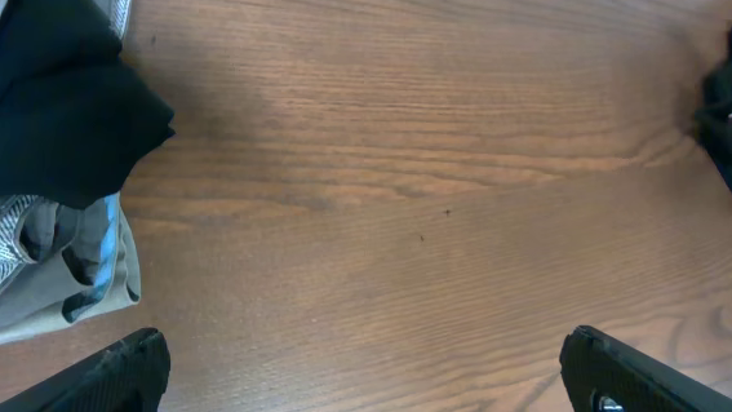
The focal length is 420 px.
Estimate the camera's range to the fabric at (63, 118). Answer in centimeters. Roughly is fine. Tell me briefly.
21 centimetres.
Left/right offset of the fabric at (63, 118) with respect to the end effector, in centimeters? Roughly is fine. Tell me briefly.
Roughly 15 centimetres left.
Estimate the vertical offset, in the end effector's frame, from the end-effector axis to the fabric at (63, 118). Answer in centimeters. Roughly is fine. Answer in a sentence.
Shift 2 centimetres up to line up.
